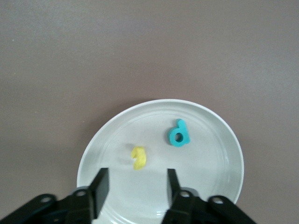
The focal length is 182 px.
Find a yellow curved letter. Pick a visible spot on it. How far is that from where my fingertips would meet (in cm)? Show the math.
Where the fingertips would meet: pixel (138, 178), depth ≈ 16.4 cm
Yellow curved letter: pixel (139, 158), depth ≈ 21.4 cm
Ahead = object depth - fingertip depth = 21.4 - 16.4 = 5.0 cm
Right of the fingertips ≈ -0.3 cm
Down from the fingertips ≈ -0.6 cm
Straight-line distance = √(ahead² + right² + down²) = √(5.0² + (-0.3)² + (-0.6)²) = 5.0 cm
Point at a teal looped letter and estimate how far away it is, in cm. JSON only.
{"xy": [178, 134], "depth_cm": 22.1}
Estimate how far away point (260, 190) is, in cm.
25.7
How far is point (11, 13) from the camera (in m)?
0.182
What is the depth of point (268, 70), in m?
0.226
